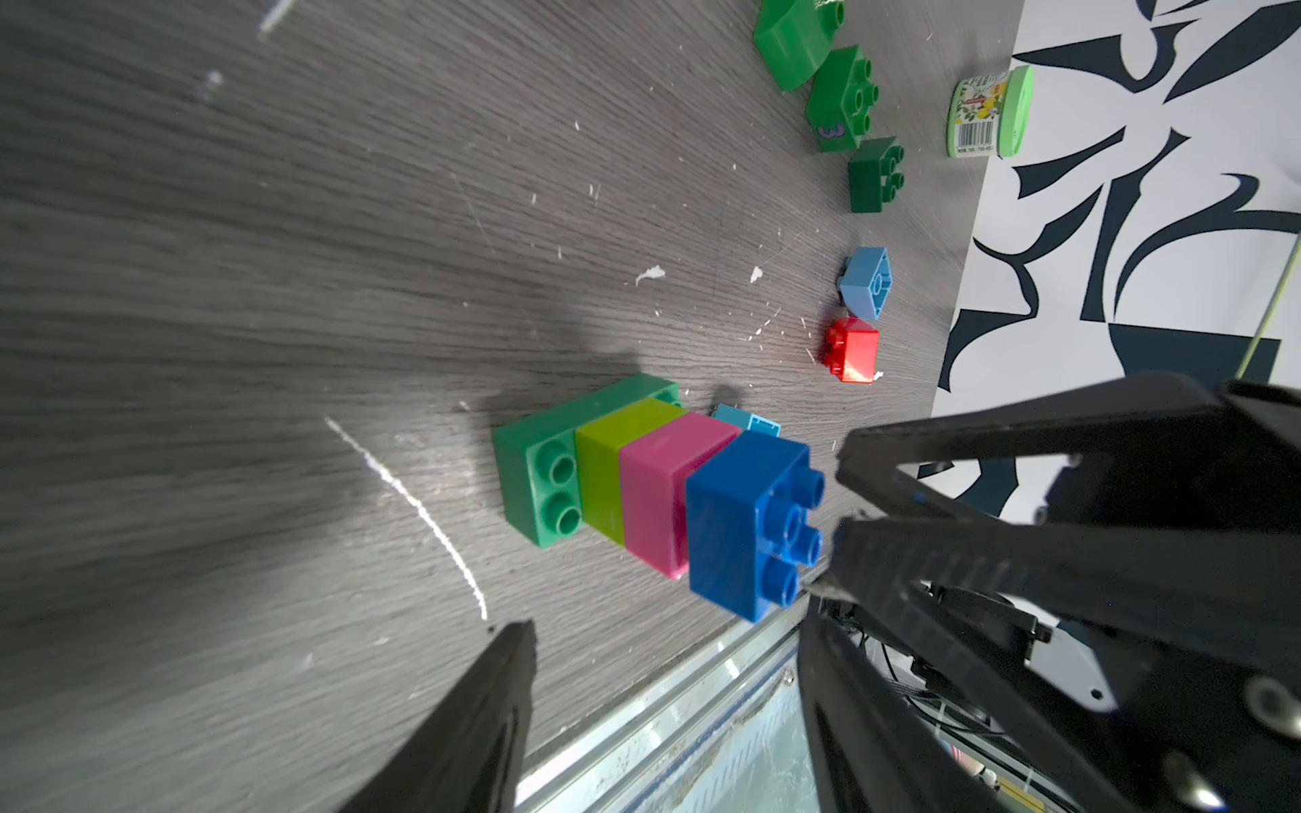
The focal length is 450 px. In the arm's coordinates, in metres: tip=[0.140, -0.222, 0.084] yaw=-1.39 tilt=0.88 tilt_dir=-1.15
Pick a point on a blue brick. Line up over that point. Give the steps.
Blue brick: at (756, 489)
Going straight down, the gripper lands at: (487, 523)
Gap right in the image ≈ 0.024 m
Gap up in the image ≈ 0.027 m
Image right, in the arm's axes = (cos(yaw), sin(yaw)) = (cos(-1.39), sin(-1.39)) = (0.180, -0.984)
Image up, in the arm's axes = (-sin(yaw), cos(yaw)) = (0.984, 0.180)
Move = gap right · image right + gap up · image up = 0.024 · (0.180, -0.984) + 0.027 · (0.984, 0.180) = (0.031, -0.019) m
Goal = tip + move = (0.140, -0.222) + (0.031, -0.019) = (0.171, -0.241) m
Distance to move = √(0.031² + (-0.019)²) = 0.036 m
Lined up already (within 0.02 m)? 0.036 ≥ 0.02, so no
